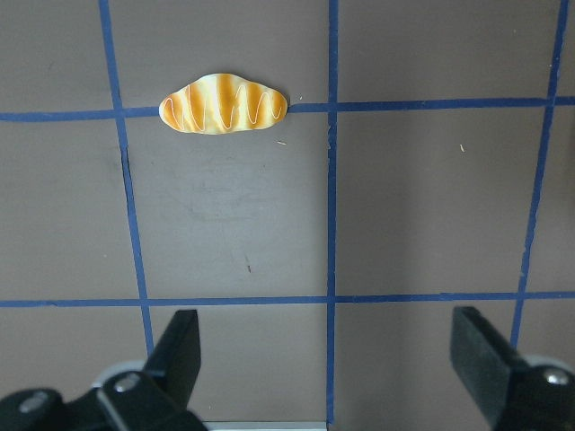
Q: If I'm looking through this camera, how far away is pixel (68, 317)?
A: About 55.4 centimeters from the camera.
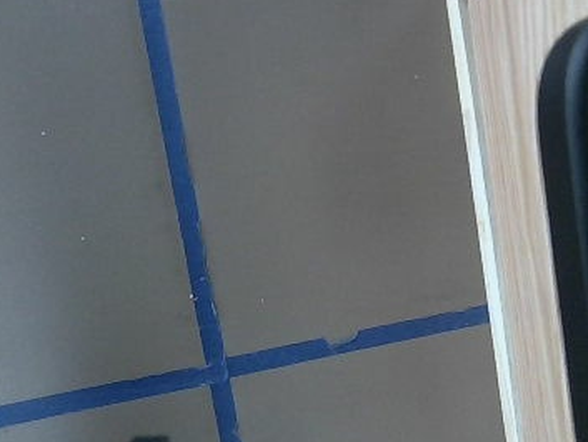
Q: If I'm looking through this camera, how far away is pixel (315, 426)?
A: About 38.2 centimeters from the camera.
